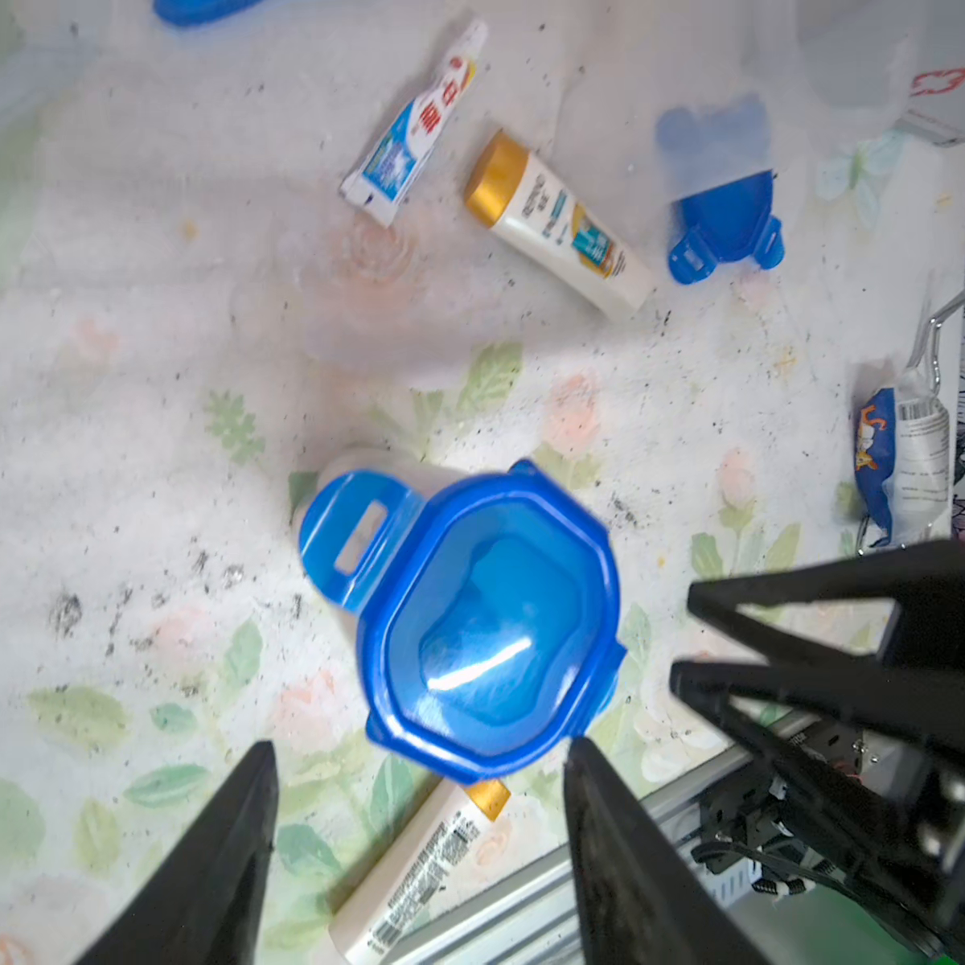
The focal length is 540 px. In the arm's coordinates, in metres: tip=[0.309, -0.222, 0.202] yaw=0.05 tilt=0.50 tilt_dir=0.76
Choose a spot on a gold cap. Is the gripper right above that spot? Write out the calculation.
Gold cap: at (501, 166)
Where the gripper would land: (359, 654)
Gap right in the picture ≈ 0.115 m
Gap up in the picture ≈ 0.165 m
Picture right, in the arm's axes = (cos(yaw), sin(yaw)) = (cos(0.05), sin(0.05)) = (0.999, 0.050)
Picture up, in the arm's axes = (-sin(yaw), cos(yaw)) = (-0.050, 0.999)
Move = gap right × picture right + gap up × picture up = 0.115 × (0.999, 0.050) + 0.165 × (-0.050, 0.999) = (0.107, 0.171) m
New position = tip + move = (0.309, -0.222) + (0.107, 0.171) = (0.416, -0.051) m
Length of the move = √(0.107² + 0.171²) = 0.202 m
Lined up (within 0.02 m)? 0.202 ≥ 0.02, so no
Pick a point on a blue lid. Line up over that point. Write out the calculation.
Blue lid: at (479, 591)
Where the gripper would land: (359, 654)
Gap right in the picture ≈ 0.035 m
Gap up in the picture ≈ 0.010 m
Picture right, in the arm's axes = (cos(yaw), sin(yaw)) = (cos(0.05), sin(0.05)) = (0.999, 0.050)
Picture up, in the arm's axes = (-sin(yaw), cos(yaw)) = (-0.050, 0.999)
Move = gap right × picture right + gap up × picture up = 0.035 × (0.999, 0.050) + 0.010 × (-0.050, 0.999) = (0.034, 0.012) m
New position = tip + move = (0.309, -0.222) + (0.034, 0.012) = (0.343, -0.210) m
Length of the move = √(0.034² + 0.012²) = 0.036 m
Lined up already (within 0.02 m)? 0.036 ≥ 0.02, so no
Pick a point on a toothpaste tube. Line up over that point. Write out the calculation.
Toothpaste tube: at (377, 186)
Where the gripper would land: (359, 654)
Gap right in the picture ≈ 0.052 m
Gap up in the picture ≈ 0.153 m
Picture right, in the arm's axes = (cos(yaw), sin(yaw)) = (cos(0.05), sin(0.05)) = (0.999, 0.050)
Picture up, in the arm's axes = (-sin(yaw), cos(yaw)) = (-0.050, 0.999)
Move = gap right × picture right + gap up × picture up = 0.052 × (0.999, 0.050) + 0.153 × (-0.050, 0.999) = (0.044, 0.155) m
New position = tip + move = (0.309, -0.222) + (0.044, 0.155) = (0.353, -0.067) m
Length of the move = √(0.044² + 0.155²) = 0.161 m
Lined up already (within 0.02 m)? 0.161 ≥ 0.02, so no
